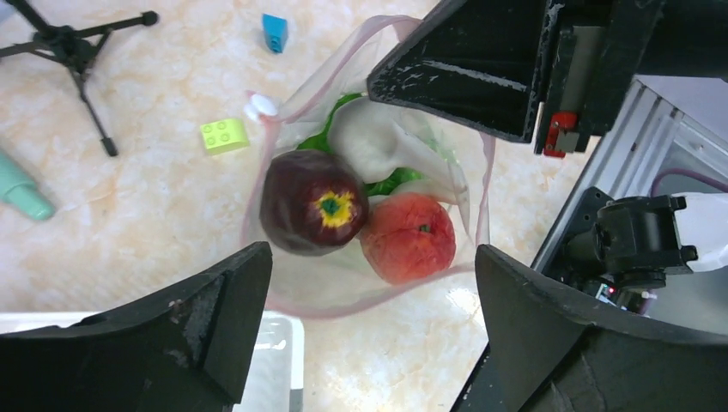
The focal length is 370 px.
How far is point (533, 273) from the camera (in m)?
0.108
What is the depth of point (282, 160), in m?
0.234
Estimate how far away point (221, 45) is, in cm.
48.7
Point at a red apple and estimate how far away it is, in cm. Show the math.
Pixel: (408, 232)
Endpoints: (362, 248), (452, 225)
Size in pixels = √((452 - 362)² + (248 - 225)²) = 93 px
Actual size ≈ 6.2 cm
Depth = focal length · actual size / size in pixels = 370 · 6.2 / 93 = 24.7 cm
